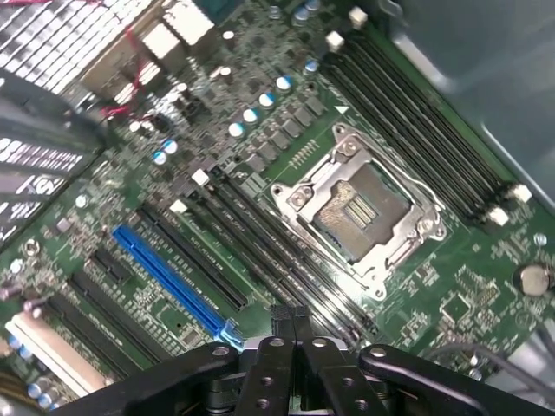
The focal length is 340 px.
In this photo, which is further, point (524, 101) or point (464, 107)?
point (464, 107)

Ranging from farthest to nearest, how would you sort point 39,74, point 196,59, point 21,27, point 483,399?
1. point 196,59
2. point 39,74
3. point 21,27
4. point 483,399

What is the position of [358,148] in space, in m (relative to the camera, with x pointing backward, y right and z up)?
(-0.215, 0.051, 0.040)

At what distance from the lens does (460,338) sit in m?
0.229

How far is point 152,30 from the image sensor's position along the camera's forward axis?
18.6 centimetres

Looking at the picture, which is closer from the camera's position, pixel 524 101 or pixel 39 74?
pixel 39 74

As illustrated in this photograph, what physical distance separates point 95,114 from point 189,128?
5.6cm

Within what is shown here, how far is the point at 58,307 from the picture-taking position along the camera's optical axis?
0.209 meters

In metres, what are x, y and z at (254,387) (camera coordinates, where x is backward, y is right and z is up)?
(-0.079, -0.005, -0.041)

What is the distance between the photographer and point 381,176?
0.726 ft

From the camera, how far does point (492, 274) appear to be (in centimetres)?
22.8

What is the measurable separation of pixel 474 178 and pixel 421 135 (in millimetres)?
45

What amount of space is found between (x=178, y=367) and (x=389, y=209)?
0.169 meters

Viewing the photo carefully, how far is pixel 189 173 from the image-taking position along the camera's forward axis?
0.700 feet

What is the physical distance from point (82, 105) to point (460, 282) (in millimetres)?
257

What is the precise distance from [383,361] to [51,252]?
0.213 metres

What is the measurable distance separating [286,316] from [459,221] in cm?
15.0

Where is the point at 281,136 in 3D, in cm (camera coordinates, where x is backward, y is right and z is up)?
(-21.3, 0.3, 4.7)

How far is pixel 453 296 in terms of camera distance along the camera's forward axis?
0.227m

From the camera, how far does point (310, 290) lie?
8.67 inches

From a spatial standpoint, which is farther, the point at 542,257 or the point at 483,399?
the point at 542,257

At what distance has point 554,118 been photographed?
0.172 meters

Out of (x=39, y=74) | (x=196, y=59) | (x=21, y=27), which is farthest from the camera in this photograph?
(x=196, y=59)
